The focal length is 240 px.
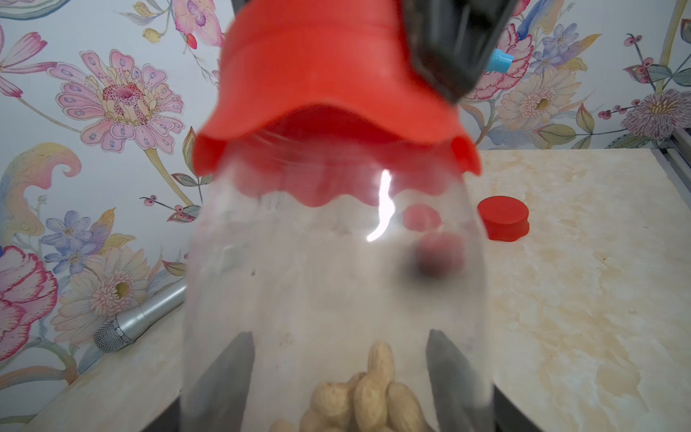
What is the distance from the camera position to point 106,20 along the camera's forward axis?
1.130 feet

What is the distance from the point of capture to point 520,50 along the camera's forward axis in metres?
0.498

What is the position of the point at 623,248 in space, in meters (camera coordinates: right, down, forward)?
(0.352, 0.045, 0.302)

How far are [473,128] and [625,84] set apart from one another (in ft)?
0.852

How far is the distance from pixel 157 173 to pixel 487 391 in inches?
19.90

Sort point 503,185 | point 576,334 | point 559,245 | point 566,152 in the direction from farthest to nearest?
point 566,152 → point 503,185 → point 559,245 → point 576,334

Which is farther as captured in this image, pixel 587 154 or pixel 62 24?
pixel 587 154

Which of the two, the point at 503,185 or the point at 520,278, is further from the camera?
the point at 503,185

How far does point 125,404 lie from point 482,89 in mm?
821

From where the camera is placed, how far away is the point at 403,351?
14.6cm

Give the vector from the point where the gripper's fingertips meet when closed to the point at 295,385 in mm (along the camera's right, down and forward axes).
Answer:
(-24, 33, 28)

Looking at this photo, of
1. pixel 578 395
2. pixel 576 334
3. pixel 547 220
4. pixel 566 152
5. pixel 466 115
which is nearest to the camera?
pixel 578 395

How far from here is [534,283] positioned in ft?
0.975

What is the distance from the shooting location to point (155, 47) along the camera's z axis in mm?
394

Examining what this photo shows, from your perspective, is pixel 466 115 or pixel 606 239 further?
pixel 466 115

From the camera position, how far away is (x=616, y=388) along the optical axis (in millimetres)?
209

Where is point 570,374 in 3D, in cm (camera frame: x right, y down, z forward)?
(21.1, 14.3, 22.3)

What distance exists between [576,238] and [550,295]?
106 millimetres

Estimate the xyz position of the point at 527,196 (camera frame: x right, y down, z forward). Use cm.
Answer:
(31.6, -2.2, 41.4)

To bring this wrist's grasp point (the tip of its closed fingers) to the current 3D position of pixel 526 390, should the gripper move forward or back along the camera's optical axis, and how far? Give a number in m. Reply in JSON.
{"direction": "forward", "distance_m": 0.127}

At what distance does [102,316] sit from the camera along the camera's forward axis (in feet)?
1.211

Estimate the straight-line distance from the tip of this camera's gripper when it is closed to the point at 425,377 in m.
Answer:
0.033

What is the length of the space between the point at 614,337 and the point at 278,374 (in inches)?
13.28

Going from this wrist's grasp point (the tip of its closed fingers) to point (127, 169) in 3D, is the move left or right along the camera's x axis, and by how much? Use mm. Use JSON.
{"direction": "left", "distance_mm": 336}

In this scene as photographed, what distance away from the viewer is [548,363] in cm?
23.4

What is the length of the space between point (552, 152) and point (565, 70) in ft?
0.498

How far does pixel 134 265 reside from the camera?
0.397 m
